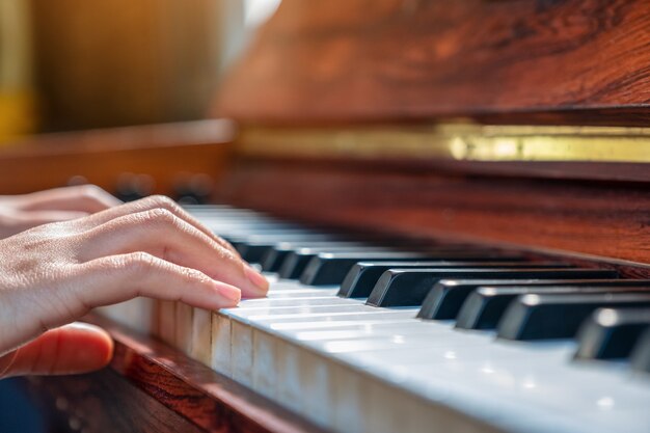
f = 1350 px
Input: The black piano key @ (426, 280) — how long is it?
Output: About 8.7 cm
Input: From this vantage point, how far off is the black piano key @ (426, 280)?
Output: About 49.2 cm
